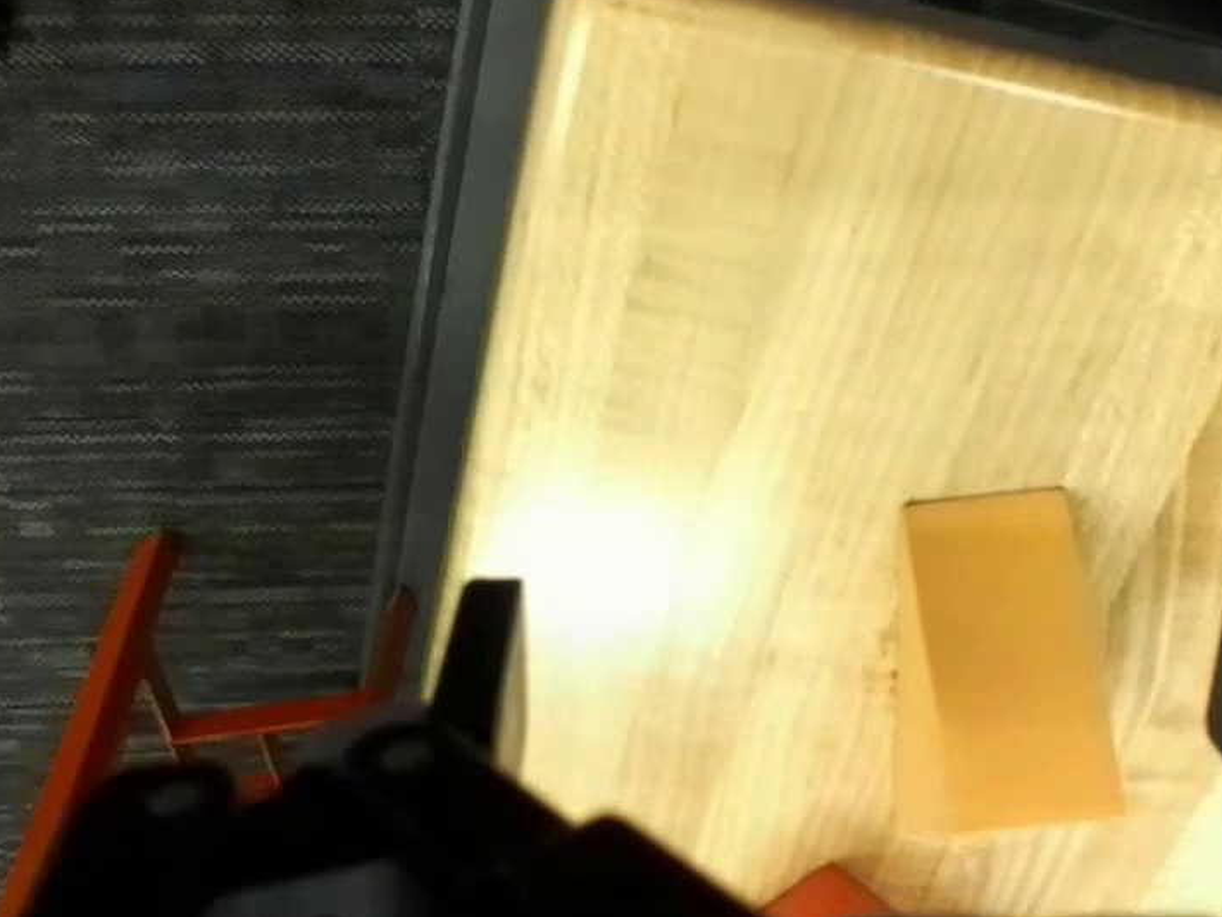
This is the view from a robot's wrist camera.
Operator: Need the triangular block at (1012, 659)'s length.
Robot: 73mm
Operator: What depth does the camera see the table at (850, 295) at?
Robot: 264mm
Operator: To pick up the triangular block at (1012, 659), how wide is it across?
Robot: 47mm
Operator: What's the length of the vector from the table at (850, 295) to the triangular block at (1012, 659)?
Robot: 88mm
